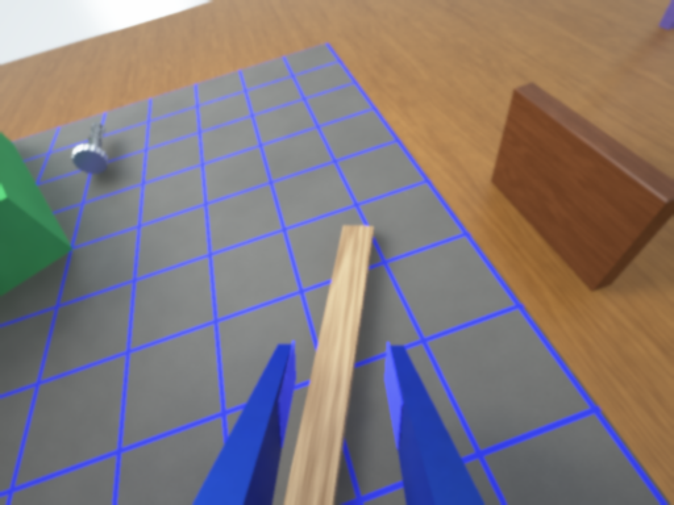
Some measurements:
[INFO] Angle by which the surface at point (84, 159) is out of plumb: 0 degrees
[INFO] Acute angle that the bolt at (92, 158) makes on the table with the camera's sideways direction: 73 degrees
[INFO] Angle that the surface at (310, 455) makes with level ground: 0 degrees
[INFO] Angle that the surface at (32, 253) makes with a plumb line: 0 degrees
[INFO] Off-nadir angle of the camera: 38 degrees
